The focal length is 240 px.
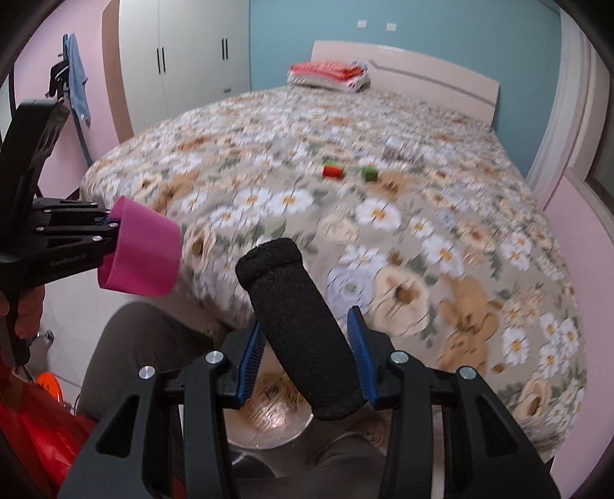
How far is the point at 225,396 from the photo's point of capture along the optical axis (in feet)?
0.206

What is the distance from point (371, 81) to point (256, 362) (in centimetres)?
226.4

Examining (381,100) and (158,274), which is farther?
(381,100)

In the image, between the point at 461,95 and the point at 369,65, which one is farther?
the point at 369,65

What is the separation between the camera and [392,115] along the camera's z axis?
0.996 metres

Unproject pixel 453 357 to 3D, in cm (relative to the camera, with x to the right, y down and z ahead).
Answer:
(17.1, 12.1, 22.5)

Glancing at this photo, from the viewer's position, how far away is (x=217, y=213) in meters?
0.383

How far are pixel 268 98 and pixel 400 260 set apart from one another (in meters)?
1.354

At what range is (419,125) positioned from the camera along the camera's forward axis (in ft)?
3.046

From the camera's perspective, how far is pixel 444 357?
0.228 m

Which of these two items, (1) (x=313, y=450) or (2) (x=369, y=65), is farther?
(2) (x=369, y=65)

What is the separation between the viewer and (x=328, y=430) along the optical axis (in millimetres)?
570

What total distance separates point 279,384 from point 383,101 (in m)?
1.741

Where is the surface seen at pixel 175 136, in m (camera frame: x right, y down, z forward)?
(-0.523, -0.465, 0.717)

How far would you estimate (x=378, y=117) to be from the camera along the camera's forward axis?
0.929 metres

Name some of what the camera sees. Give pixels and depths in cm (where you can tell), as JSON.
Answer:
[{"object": "small pale box", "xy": [393, 148], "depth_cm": 57.7}, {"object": "black foam cylinder", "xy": [299, 334], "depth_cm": 9.3}, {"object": "white wardrobe", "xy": [184, 57]}]

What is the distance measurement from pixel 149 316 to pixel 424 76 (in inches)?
89.60

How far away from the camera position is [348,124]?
0.767 meters
